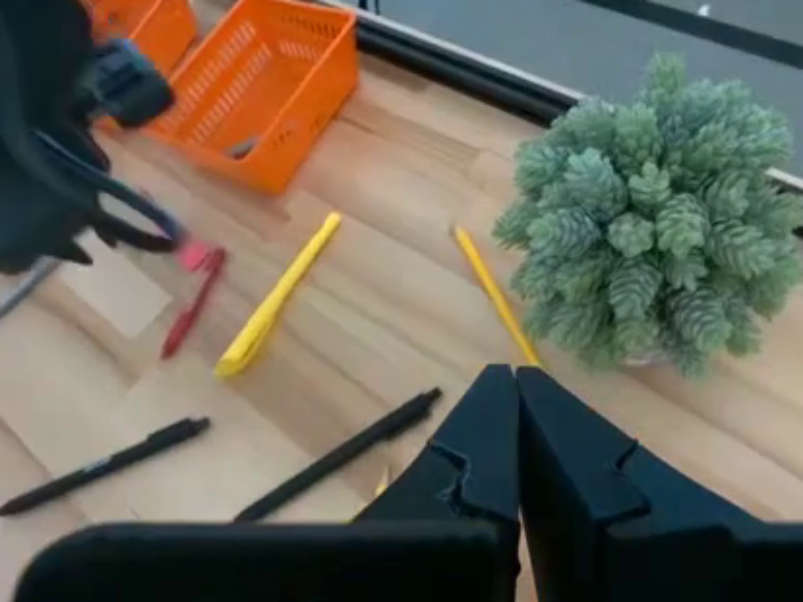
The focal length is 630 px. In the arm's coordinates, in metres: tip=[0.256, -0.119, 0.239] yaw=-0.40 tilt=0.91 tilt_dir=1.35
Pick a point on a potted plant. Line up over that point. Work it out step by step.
Potted plant: at (651, 219)
Spot straight below the gripper: (590, 562)
Gap right in the image ≈ 0.044 m
Gap up in the image ≈ 0.121 m
Image right, in the arm's axes = (cos(yaw), sin(yaw)) = (cos(-0.40), sin(-0.40)) = (0.921, -0.389)
Image up, in the arm's axes = (-sin(yaw), cos(yaw)) = (0.389, 0.921)
Move = gap right × image right + gap up × image up = 0.044 × (0.921, -0.389) + 0.121 × (0.389, 0.921) = (0.088, 0.094) m
Goal = tip + move = (0.256, -0.119) + (0.088, 0.094) = (0.344, -0.025) m
Length of the move = √(0.088² + 0.094²) = 0.129 m
Lined up before the move (within 0.02 m)? 0.129 ≥ 0.02, so no
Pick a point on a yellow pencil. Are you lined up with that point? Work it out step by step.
Yellow pencil: at (242, 349)
Spot straight below the gripper: (590, 562)
Gap right in the image ≈ -0.208 m
Gap up in the image ≈ 0.129 m
Image right, in the arm's axes = (cos(yaw), sin(yaw)) = (cos(-0.40), sin(-0.40)) = (0.921, -0.389)
Image up, in the arm's axes = (-sin(yaw), cos(yaw)) = (0.389, 0.921)
Move = gap right × image right + gap up × image up = -0.208 × (0.921, -0.389) + 0.129 × (0.389, 0.921) = (-0.141, 0.200) m
Goal = tip + move = (0.256, -0.119) + (-0.141, 0.200) = (0.115, 0.081) m
Length of the move = √((-0.141)² + 0.200²) = 0.245 m
Lined up (within 0.02 m)? 0.245 ≥ 0.02, so no
